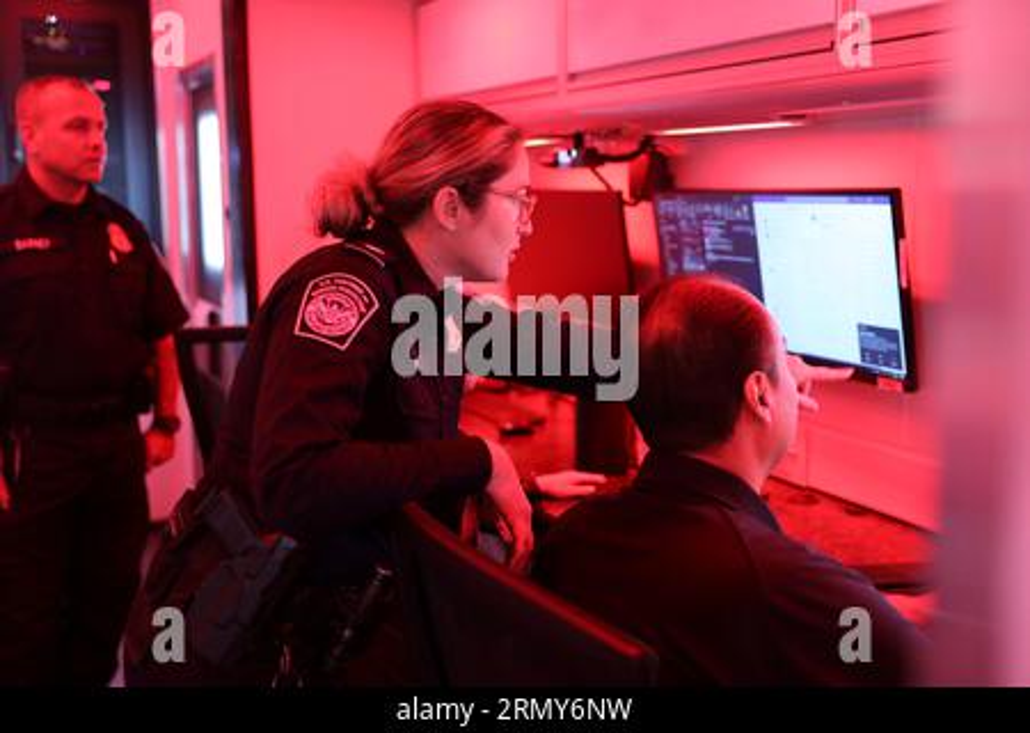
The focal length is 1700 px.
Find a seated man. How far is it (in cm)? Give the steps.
Location: (717, 516)
Edge pixels: (653, 292), (767, 681)
Apparent span = √((767 - 653)² + (681 - 292)²) = 405 px
Actual span ≈ 52.3 cm
Distance = focal length · actual span / apparent span = 1700 · 52.3 / 405 = 219.5 cm
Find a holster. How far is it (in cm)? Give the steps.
Location: (211, 592)
Edge pixels: (172, 683), (246, 511)
Apparent span = √((246 - 172)² + (683 - 511)²) = 187 px
Actual span ≈ 28.9 cm
Distance = focal length · actual span / apparent span = 1700 · 28.9 / 187 = 262.7 cm
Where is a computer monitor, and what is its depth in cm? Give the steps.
Location: (806, 266)
Edge pixels: (660, 193), (909, 321)
Apparent span = √((909 - 660)² + (321 - 193)²) = 280 px
Actual span ≈ 56.7 cm
Distance = focal length · actual span / apparent span = 1700 · 56.7 / 280 = 344.2 cm
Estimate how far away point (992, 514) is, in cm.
138.9
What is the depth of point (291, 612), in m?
2.64
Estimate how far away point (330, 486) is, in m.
2.36
